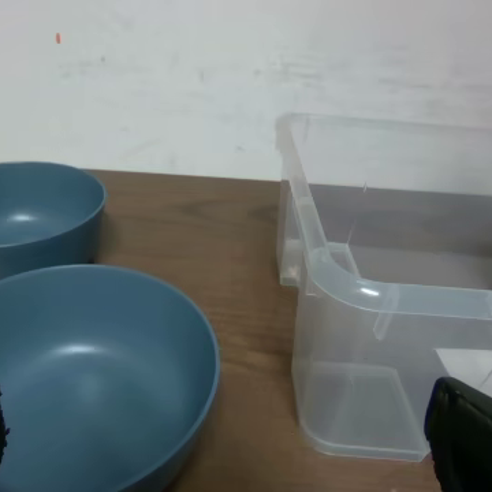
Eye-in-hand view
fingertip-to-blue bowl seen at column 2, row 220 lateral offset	21.4 centimeters to the left.
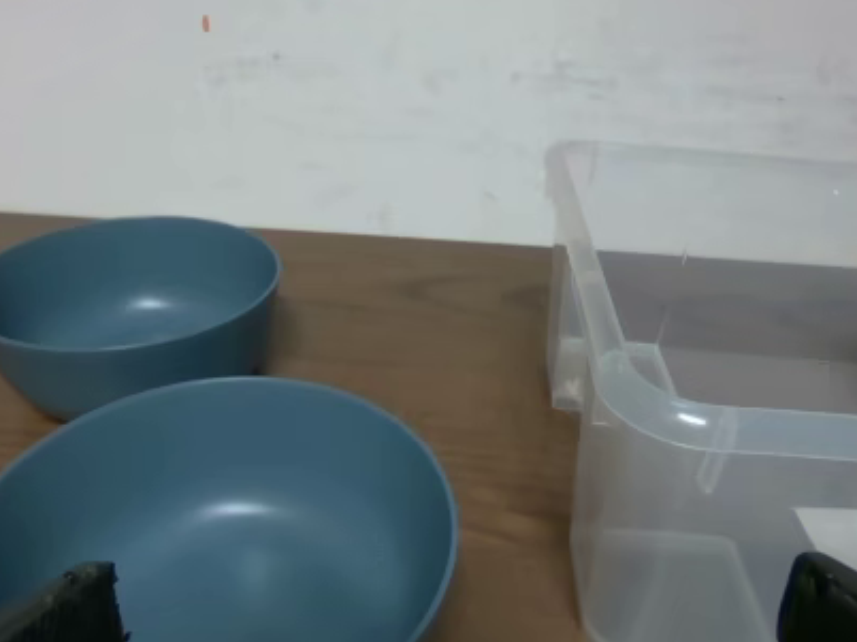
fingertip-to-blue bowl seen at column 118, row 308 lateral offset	21.4 centimeters to the left.
